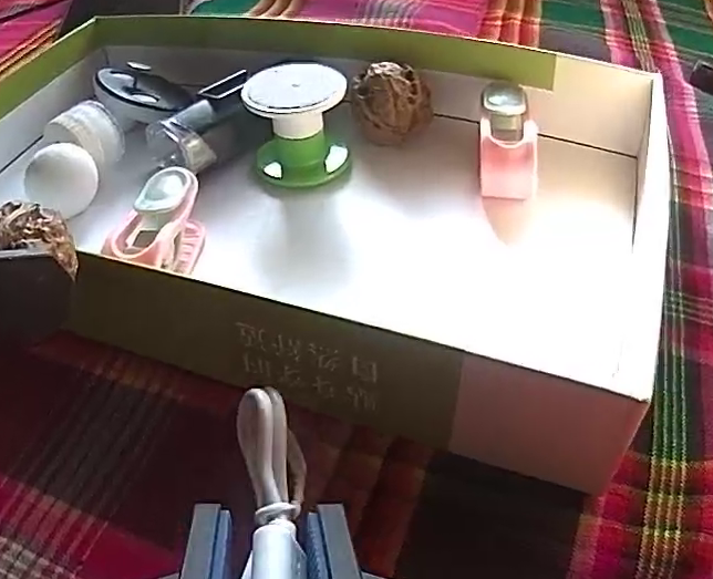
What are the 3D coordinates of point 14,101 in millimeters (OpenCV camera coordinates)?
(-136, -80, 246)

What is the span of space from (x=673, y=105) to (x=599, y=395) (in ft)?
0.67

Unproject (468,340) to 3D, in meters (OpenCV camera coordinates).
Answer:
(0.030, 0.013, 0.178)

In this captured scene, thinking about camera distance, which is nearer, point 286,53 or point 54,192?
point 54,192

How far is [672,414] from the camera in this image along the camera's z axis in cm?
15.9

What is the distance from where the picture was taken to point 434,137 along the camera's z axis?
24.7 cm

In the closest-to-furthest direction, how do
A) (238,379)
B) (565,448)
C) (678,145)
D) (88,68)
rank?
(565,448)
(238,379)
(678,145)
(88,68)

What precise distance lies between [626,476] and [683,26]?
318 millimetres

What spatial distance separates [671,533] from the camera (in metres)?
0.14

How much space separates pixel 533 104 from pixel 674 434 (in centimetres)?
13.3

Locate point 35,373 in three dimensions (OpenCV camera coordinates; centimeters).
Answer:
(-8.9, 2.3, 17.4)

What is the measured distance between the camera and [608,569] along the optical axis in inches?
5.13

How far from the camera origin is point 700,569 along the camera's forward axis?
0.419 ft

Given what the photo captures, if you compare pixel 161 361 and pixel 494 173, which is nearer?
pixel 161 361

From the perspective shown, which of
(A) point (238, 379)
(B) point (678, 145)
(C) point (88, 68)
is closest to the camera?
(A) point (238, 379)

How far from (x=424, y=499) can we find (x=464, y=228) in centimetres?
9.3

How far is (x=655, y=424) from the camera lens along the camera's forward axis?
0.16 meters

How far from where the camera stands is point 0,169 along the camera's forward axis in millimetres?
247

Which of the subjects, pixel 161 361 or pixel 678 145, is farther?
pixel 678 145

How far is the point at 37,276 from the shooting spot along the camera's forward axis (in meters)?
0.14

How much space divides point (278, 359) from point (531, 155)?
0.351 feet

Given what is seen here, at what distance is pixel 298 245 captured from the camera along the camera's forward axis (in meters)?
0.21

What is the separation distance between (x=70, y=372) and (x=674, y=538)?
159 millimetres
